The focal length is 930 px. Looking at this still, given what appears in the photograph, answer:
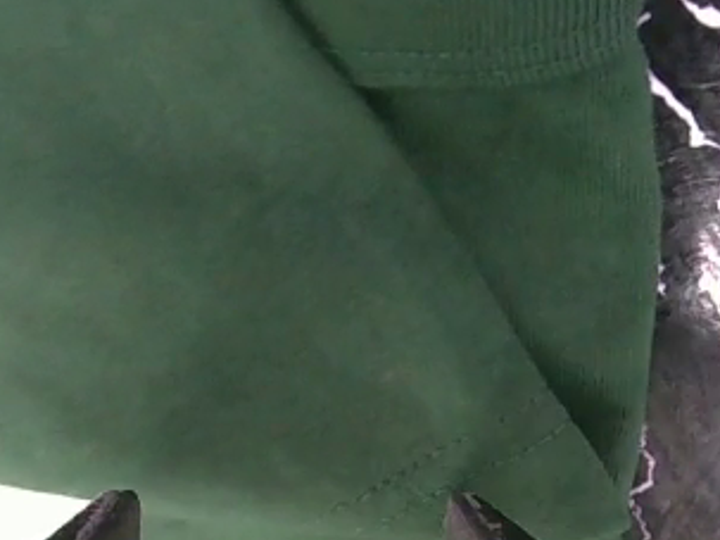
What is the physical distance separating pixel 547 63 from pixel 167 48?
0.173ft

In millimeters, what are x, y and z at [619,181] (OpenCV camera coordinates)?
(37, -12, 138)

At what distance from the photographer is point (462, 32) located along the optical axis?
0.126 metres

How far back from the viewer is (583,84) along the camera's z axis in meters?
0.129

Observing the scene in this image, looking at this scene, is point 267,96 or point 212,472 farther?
point 212,472

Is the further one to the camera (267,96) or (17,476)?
(17,476)

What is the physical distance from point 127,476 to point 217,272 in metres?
0.042

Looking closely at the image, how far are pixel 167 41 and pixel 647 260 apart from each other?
0.077 metres

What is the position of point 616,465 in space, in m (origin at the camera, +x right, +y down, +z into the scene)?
(0.041, 0.032, 0.151)

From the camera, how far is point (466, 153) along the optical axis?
139mm

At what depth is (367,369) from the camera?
0.484 ft

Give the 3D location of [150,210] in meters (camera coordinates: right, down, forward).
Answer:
(-0.032, -0.009, 0.144)

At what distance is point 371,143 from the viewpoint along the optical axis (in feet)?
0.451

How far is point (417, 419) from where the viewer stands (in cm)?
14.9

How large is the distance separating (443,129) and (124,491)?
76mm

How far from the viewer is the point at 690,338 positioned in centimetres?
15.1

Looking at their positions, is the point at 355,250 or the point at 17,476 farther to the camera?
the point at 17,476

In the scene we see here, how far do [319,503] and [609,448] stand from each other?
0.161 feet

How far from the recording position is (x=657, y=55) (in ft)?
0.450

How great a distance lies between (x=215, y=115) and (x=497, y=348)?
55mm

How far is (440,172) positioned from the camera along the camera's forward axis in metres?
0.141
